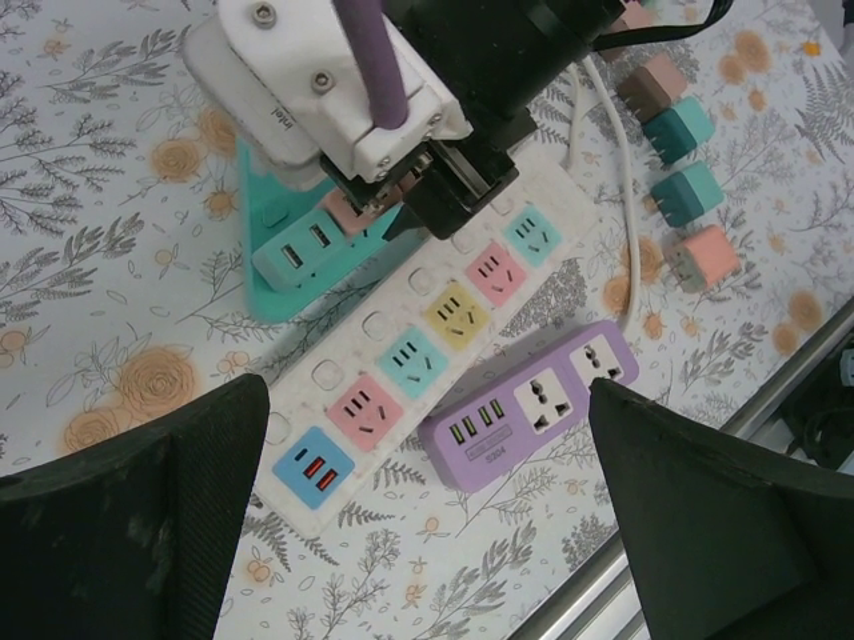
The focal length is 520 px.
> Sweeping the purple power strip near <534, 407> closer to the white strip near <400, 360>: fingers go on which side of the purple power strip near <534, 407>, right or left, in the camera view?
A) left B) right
B)
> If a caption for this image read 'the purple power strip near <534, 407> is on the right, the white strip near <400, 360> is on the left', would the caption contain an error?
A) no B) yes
A)
